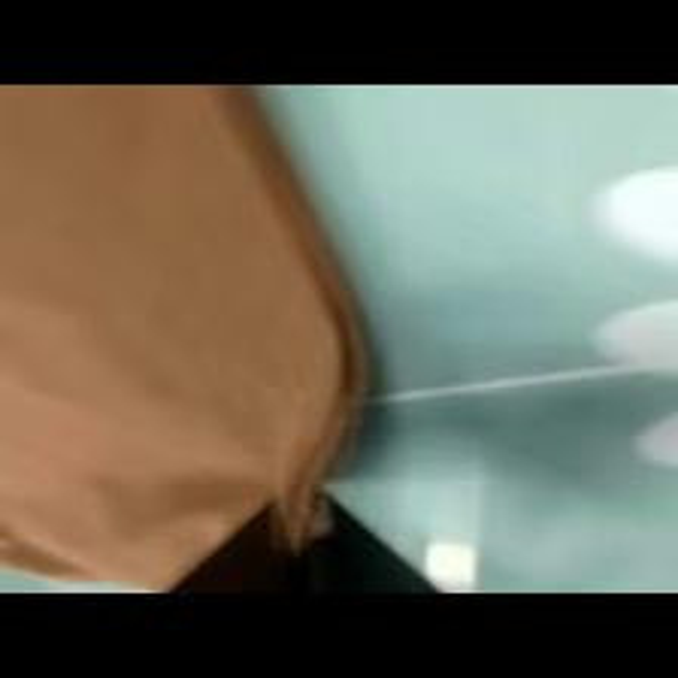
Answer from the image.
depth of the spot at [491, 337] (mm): 136
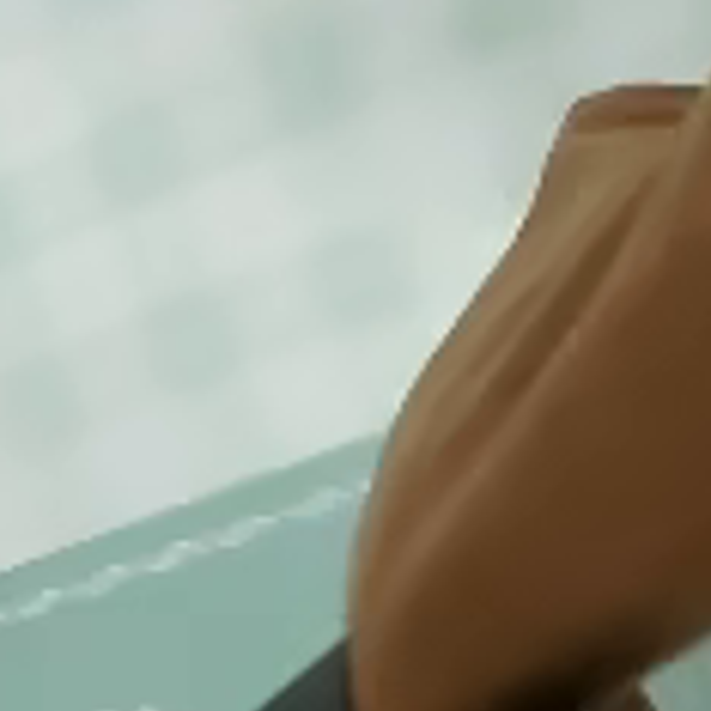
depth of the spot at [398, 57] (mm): 535
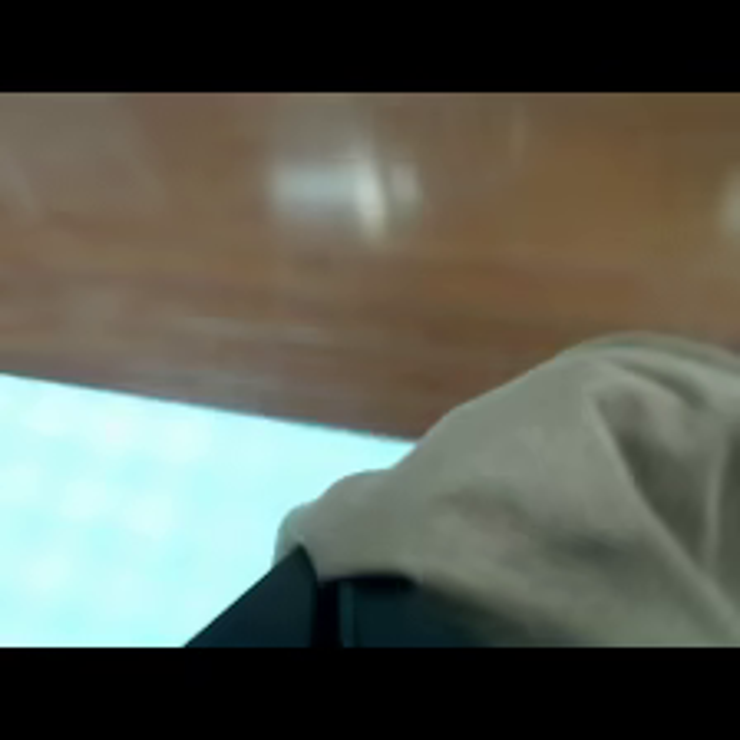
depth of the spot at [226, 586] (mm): 639
